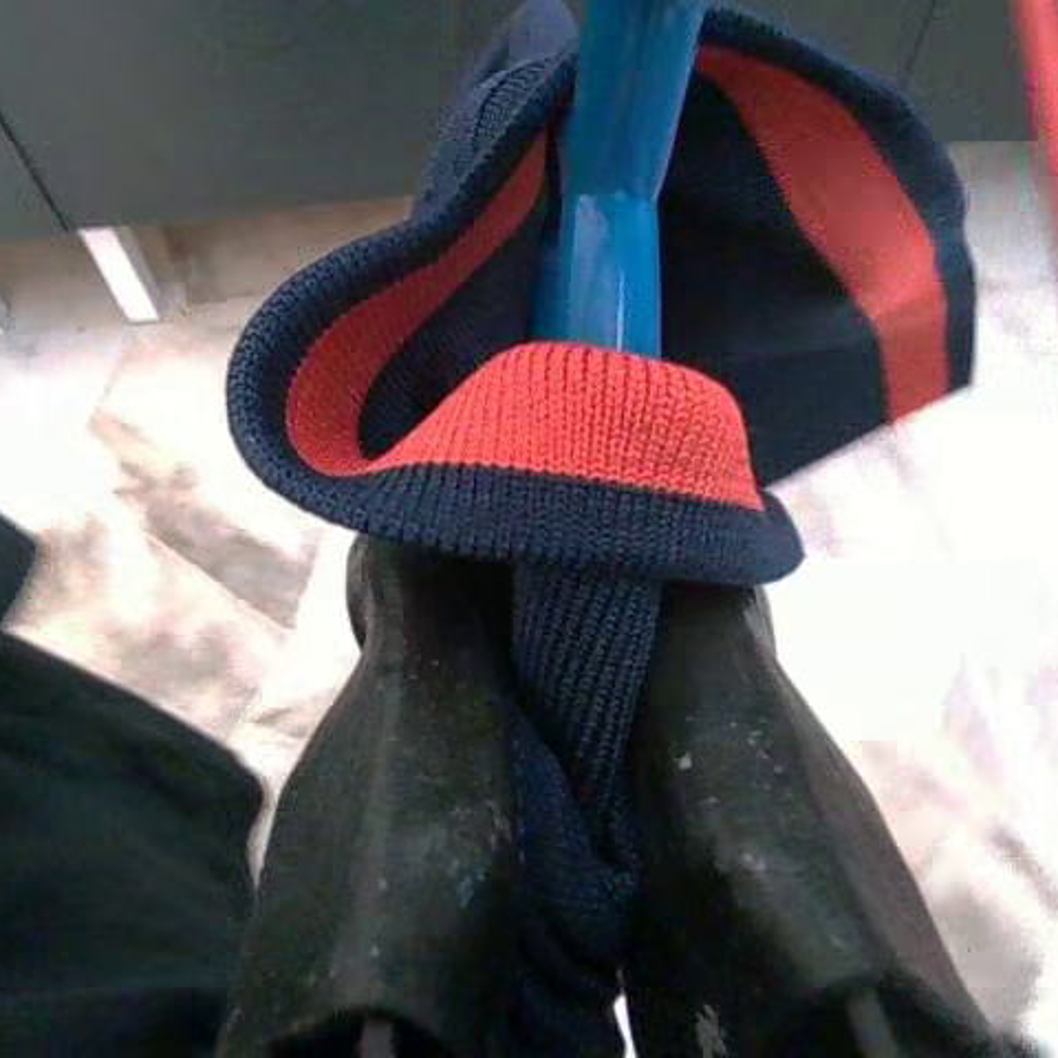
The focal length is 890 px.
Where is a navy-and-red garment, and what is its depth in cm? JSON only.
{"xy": [397, 402], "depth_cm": 8.9}
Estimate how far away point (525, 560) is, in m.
0.061
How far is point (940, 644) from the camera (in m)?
0.808
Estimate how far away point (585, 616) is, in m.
0.064
